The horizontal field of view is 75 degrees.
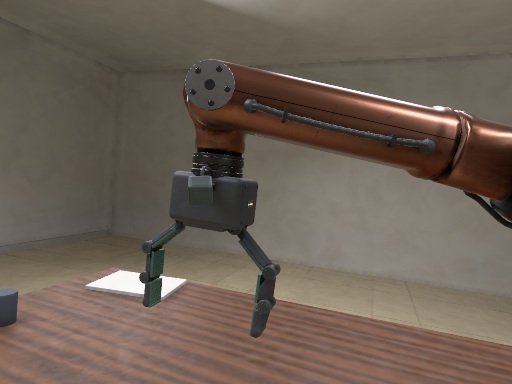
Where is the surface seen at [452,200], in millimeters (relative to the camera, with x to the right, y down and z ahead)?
(2701, 117, 4564)

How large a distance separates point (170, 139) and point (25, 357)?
549.7 cm

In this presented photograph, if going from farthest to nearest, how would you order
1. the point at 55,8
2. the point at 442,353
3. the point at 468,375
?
the point at 55,8
the point at 442,353
the point at 468,375

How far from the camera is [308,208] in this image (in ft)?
17.176

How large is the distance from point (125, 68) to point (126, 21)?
2.121 metres

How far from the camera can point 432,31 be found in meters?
3.892

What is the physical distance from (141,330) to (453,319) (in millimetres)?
3528

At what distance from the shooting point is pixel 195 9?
379.2 cm

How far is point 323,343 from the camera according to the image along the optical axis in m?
1.041

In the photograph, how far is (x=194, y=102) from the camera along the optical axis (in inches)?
12.07

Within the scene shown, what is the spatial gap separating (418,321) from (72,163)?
18.164 ft

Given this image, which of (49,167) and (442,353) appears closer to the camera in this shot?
(442,353)

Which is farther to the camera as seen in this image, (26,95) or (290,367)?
(26,95)

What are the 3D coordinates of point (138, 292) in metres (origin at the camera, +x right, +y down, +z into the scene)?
(-0.463, 0.396, 1.309)

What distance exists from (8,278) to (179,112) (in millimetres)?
3607

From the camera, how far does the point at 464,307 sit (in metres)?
3.847

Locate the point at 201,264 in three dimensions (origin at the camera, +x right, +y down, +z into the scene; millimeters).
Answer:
(-796, 1060, 4854)

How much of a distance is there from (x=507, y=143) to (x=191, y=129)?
19.365 feet

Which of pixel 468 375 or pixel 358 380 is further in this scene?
pixel 468 375

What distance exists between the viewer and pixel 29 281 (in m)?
3.634

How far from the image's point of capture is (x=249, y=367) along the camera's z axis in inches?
34.56

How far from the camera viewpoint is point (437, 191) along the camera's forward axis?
15.174 feet

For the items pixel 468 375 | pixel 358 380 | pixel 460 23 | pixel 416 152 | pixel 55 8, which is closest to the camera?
pixel 416 152
